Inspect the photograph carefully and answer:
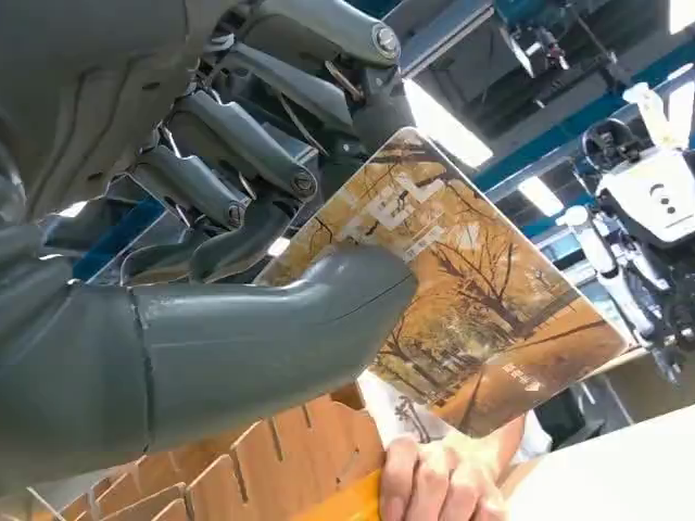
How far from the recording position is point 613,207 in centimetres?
131.0

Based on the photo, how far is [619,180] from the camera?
1.286 meters

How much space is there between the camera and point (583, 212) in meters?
1.394

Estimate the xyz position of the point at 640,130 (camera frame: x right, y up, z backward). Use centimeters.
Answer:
(85.8, 38.1, -131.3)

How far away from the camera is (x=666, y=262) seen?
1284 millimetres

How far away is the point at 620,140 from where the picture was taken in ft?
4.383

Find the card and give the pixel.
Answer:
(462, 315)

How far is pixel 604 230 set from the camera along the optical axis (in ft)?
4.479

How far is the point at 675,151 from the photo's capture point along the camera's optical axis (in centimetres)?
123.9

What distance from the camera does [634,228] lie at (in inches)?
50.26

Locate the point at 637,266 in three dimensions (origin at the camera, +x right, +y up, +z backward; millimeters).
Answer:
(867, -17, -1333)
